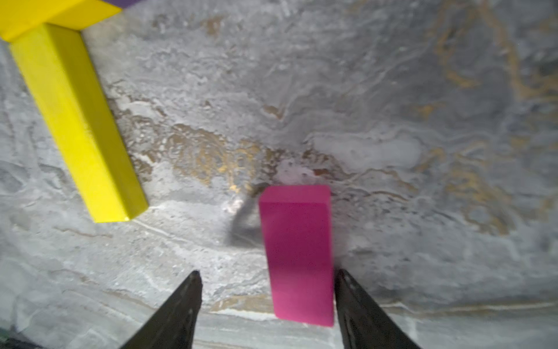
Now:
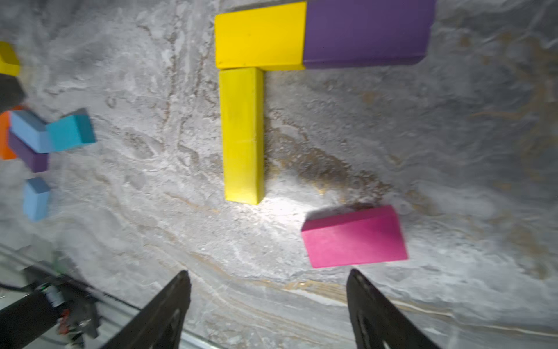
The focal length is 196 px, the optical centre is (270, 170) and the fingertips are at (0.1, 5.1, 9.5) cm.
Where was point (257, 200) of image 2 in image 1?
[128, 214]
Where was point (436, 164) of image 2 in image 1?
[327, 103]
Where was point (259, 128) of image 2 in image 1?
[100, 115]
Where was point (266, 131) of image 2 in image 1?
[116, 117]
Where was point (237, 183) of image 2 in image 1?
[99, 198]
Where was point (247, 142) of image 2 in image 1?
[83, 139]
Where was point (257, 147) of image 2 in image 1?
[96, 142]
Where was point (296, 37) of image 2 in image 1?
out of view
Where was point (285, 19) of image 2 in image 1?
out of view
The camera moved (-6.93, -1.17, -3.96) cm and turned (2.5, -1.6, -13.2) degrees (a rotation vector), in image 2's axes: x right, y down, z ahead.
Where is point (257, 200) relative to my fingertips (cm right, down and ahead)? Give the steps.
Match in image 1: (128, 214)
Lens distortion: small
Corrected for the turn = (128, 214) rotated by (-2.5, 1.6, 13.2) degrees = (128, 189)
Disparity in x = 128 - 257 = -129 px
Pixels from centre = 128 - 270 = -142 px
Depth = (focal length · move right - pixels from centre · move ahead) / disparity = (196 · (-6.93) - (-142) · (-3.96)) / (-129) = (-1358.28 - 562.32) / (-129) = -1920.6 / (-129) = 14.9 cm
Right of the camera ≈ -1.0 cm
Down from the camera ≈ 2.1 cm
Offset = (right, down, depth) - fingertips = (-1.0, 2.1, 14.9) - (0.1, 5.1, 9.5) = (-1.1, -3.0, 5.4) cm
Would closing now pinch that exact spot? no
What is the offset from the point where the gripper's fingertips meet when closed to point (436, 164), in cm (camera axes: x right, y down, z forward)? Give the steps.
Match in image 1: (327, 103)
Lens distortion: small
Corrected for the turn = (327, 103) rotated by (-2.5, 1.6, 13.2) degrees = (345, 127)
Disparity in x = 345 - 436 = -91 px
Pixels from centre = 345 - 270 = 75 px
Depth = (focal length · move right - pixels from centre · move ahead) / disparity = (196 · (-6.93) - 75 · (-3.96)) / (-91) = (-1358.28 - (-297)) / (-91) = -1061.28 / (-91) = 11.7 cm
Right of the camera = (x - centre x) · depth / focal length = (436 - 270) · 11.7 / 196 = 9.9 cm
Down from the camera = (y - centre y) · depth / focal length = (164 - 170) · 11.7 / 196 = -0.4 cm
Offset = (right, down, depth) - fingertips = (9.9, -0.4, 11.7) - (0.1, 5.1, 9.5) = (9.8, -5.5, 2.2) cm
Would closing now pinch that exact spot? no
